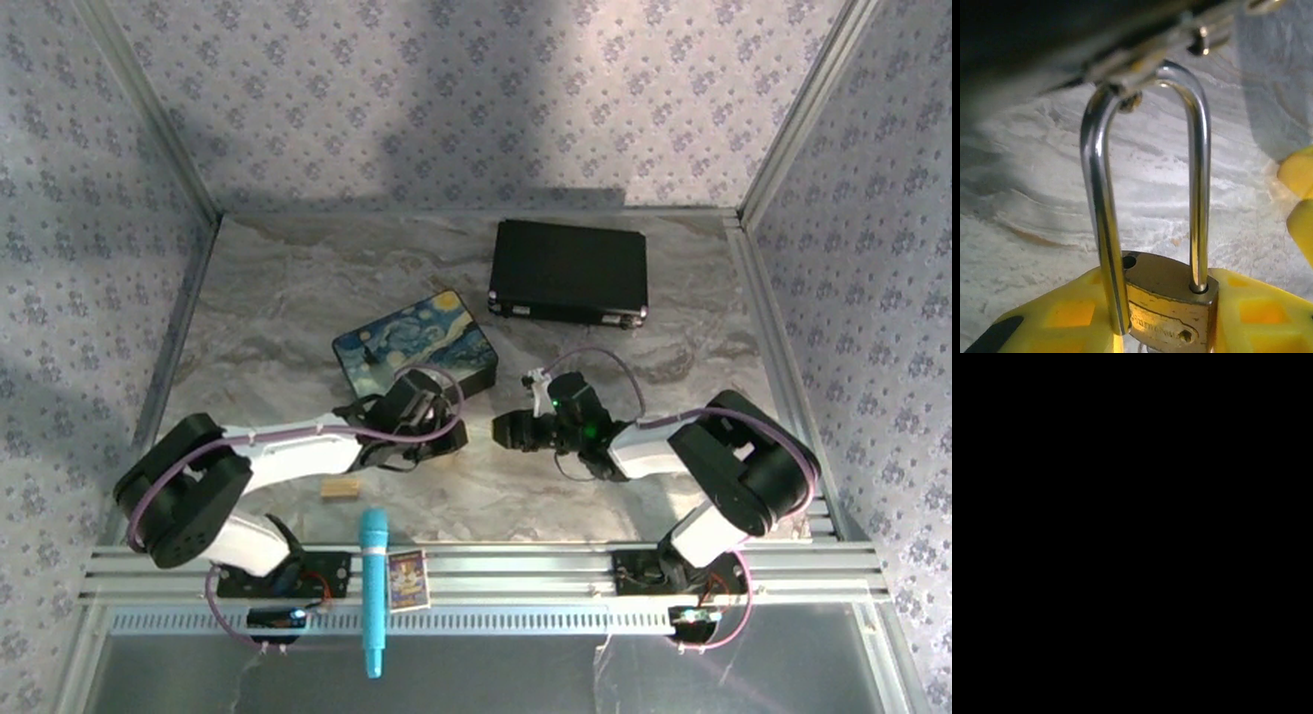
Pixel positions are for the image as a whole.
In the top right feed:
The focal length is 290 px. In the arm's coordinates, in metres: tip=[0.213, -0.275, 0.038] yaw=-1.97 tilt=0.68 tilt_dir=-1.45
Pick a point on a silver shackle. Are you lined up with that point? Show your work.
Silver shackle: pixel (1199, 243)
Where the gripper would land if lowered straight down: (1128, 259)
Error right in the picture ≈ -0.008 m, after correcting for the viewing angle (in raw pixels, the point is right of the landing spot)
Error up in the picture ≈ 0.025 m
Picture right, in the arm's axes = (cos(yaw), sin(yaw)) = (cos(-1.97), sin(-1.97)) = (-0.389, -0.921)
Picture up, in the arm's axes = (-sin(yaw), cos(yaw)) = (0.921, -0.389)
Move = error right × picture right + error up × picture up = -0.008 × (-0.389, -0.921) + 0.025 × (0.921, -0.389) = (0.026, -0.002) m
New position = tip + move = (0.213, -0.275) + (0.026, -0.002) = (0.239, -0.277) m
Length of the move = √(0.026² + (-0.002)²) = 0.026 m
Lined up (within 0.02 m)? 0.026 ≥ 0.02, so no
